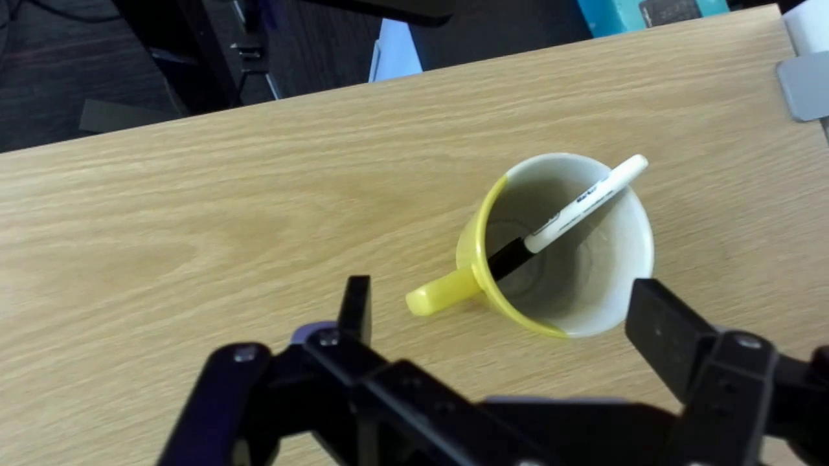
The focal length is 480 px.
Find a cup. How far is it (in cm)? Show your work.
Position in the image: (611, 277)
Opposite edges: (475, 212), (617, 324)
Size in pixels = √((617 - 475)² + (324 - 212)²) = 181 px
Actual size ≈ 9.6 cm
Distance from the camera = focal length · actual size / size in pixels = 480 · 9.6 / 181 = 25.5 cm
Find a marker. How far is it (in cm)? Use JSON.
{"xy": [576, 210], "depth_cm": 27.3}
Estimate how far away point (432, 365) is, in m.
0.336
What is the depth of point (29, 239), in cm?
30.2
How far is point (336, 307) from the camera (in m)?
0.330
